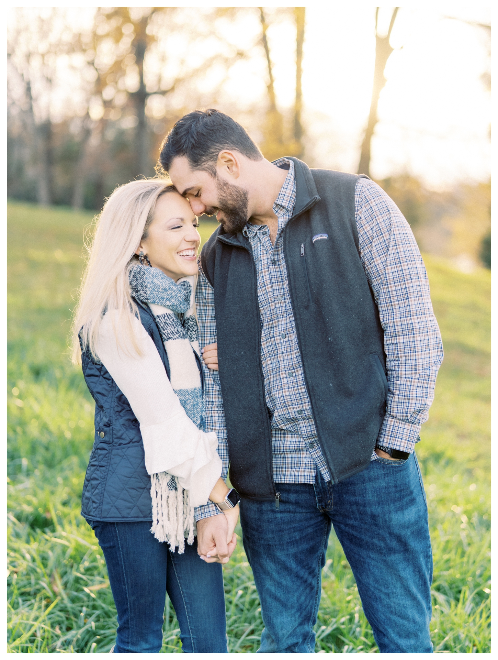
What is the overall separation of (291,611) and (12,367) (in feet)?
14.9

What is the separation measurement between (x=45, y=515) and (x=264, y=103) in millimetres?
10062

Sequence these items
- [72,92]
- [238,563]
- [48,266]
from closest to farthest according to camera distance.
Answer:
[238,563]
[48,266]
[72,92]

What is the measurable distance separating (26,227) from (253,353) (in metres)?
13.4

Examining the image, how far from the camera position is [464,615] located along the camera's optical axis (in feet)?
8.96

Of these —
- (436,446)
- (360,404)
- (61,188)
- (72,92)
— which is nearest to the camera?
(360,404)

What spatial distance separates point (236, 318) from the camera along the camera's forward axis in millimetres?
2143

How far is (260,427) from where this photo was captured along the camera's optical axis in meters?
2.10

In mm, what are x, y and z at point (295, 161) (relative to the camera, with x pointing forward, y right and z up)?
(2234, 202, 734)

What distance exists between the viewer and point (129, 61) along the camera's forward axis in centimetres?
1286

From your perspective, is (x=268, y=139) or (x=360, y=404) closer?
(x=360, y=404)

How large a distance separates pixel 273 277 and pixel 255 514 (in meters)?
1.03

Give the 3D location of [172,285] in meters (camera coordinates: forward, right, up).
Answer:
(2.09, -0.31, 0.18)

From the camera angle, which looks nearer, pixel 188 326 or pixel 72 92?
pixel 188 326

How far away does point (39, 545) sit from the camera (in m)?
3.17

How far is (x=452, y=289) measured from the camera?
12.3 meters

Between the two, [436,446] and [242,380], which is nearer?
[242,380]

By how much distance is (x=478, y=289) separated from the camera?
1270cm

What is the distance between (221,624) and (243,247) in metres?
1.56

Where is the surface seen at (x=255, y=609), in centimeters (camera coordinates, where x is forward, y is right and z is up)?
(291, 4, -159)

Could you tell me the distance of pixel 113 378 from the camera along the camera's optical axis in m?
1.97

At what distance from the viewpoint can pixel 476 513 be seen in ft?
12.4

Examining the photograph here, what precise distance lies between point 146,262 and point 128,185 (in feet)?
1.13
